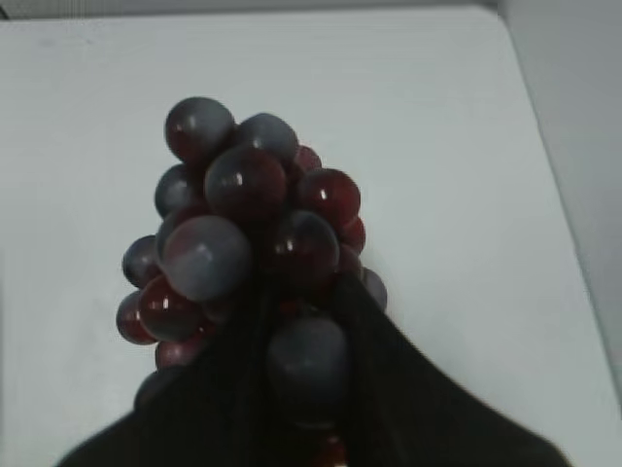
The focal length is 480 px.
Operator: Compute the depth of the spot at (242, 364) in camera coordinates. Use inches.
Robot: It's roughly 3.2 in from the lens.
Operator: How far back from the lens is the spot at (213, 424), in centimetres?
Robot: That's 6.4 cm.
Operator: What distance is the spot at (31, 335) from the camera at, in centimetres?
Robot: Looks like 29.0 cm.
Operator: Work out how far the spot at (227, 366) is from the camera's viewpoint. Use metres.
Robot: It's about 0.080 m away.
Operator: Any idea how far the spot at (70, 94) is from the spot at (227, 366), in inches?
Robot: About 13.4 in.
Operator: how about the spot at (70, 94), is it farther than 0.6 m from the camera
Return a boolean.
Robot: false
